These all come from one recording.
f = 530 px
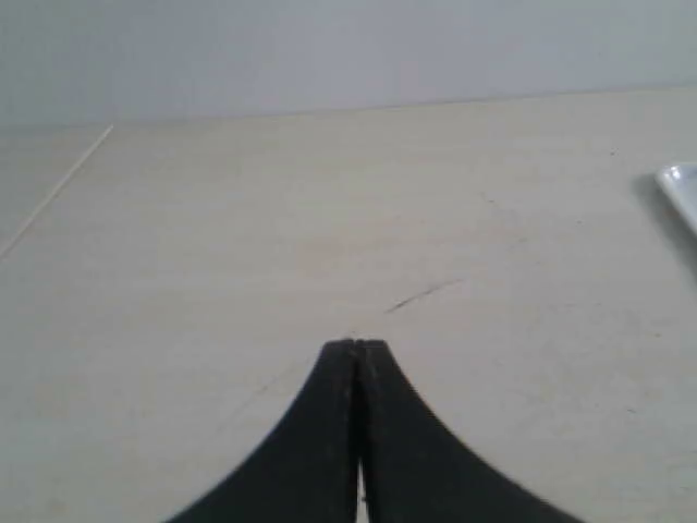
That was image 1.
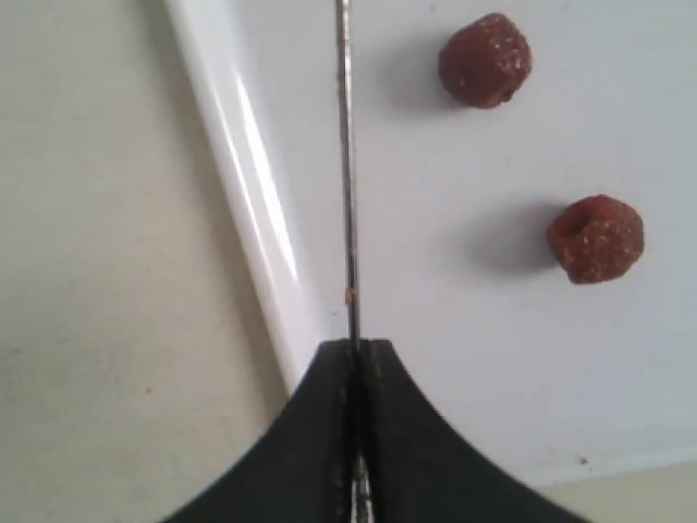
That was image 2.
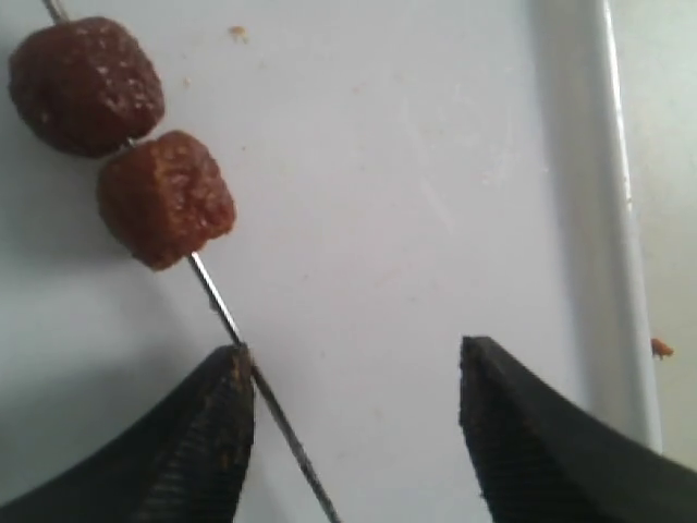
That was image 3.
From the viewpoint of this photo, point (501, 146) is 6.0 inches away.
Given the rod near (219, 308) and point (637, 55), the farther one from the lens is point (637, 55).
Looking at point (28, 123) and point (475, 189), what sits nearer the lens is point (28, 123).
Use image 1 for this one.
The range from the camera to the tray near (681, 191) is 17.6 inches.
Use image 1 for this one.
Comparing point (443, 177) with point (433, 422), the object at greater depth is point (443, 177).
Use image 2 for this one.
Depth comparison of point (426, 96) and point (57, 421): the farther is point (57, 421).
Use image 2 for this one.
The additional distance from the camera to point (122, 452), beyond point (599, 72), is 1.8 inches.
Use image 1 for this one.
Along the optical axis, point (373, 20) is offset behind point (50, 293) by 6.2 inches.
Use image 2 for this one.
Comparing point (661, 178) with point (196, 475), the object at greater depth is point (196, 475).
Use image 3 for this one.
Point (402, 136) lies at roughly 5.6 inches from the camera.
